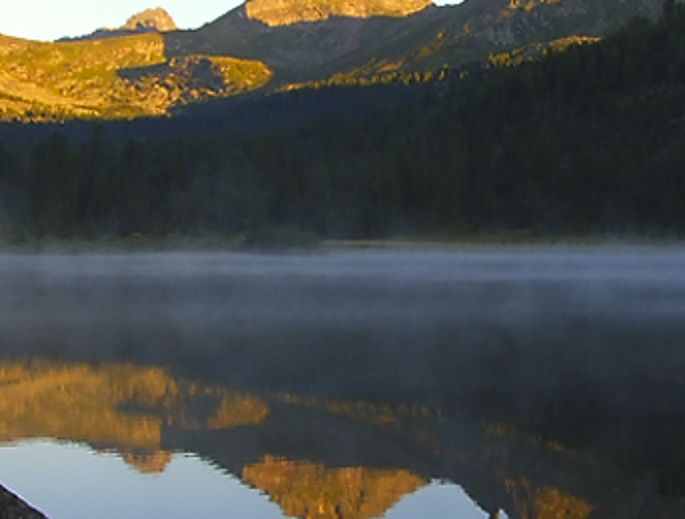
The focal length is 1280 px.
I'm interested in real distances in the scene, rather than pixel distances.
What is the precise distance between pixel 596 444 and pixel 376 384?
7.86 meters

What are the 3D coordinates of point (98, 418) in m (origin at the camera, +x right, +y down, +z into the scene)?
(-4.09, 2.67, 21.50)

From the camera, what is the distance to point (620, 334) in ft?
127

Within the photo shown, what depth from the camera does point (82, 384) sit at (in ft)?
85.3

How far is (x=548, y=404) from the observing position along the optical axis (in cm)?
2313

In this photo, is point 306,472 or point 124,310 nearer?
point 306,472

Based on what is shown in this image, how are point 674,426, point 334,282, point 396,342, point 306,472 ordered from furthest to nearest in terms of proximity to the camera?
point 334,282 > point 396,342 > point 674,426 > point 306,472

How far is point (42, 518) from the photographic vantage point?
1215cm

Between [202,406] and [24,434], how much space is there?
409cm

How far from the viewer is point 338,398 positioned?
24.0 metres

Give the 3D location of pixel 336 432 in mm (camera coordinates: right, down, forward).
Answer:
(-93, 2714, 20068)

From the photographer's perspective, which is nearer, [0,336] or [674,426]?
[674,426]

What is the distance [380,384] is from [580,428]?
646cm

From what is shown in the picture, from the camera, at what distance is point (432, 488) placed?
15.7 metres

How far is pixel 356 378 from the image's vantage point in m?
27.2

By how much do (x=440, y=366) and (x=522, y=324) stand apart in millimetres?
13638

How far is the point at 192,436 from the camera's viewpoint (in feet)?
64.5

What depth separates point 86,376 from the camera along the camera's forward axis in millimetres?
27414

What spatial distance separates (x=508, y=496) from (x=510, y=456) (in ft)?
9.08

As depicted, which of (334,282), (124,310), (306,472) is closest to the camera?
(306,472)

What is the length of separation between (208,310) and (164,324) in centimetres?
775

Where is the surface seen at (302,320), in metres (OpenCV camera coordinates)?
(-1.40, 2.15, 44.98)

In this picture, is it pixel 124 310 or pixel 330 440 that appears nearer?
pixel 330 440
